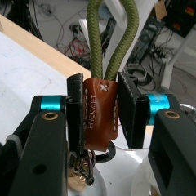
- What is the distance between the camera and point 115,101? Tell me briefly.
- Roughly 10.7 centimetres.
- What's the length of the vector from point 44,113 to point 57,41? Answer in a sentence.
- I'd say 171.7 centimetres.
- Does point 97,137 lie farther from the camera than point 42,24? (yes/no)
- No.
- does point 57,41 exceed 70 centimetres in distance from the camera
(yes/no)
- Yes.
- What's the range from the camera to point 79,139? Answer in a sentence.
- I'd say 9.0 centimetres.
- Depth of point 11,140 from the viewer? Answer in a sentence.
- It's roughly 6.7 centimetres from the lens.
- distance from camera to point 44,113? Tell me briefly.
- 7.5 centimetres or so.
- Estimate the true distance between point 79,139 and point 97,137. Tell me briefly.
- ~1.6 centimetres
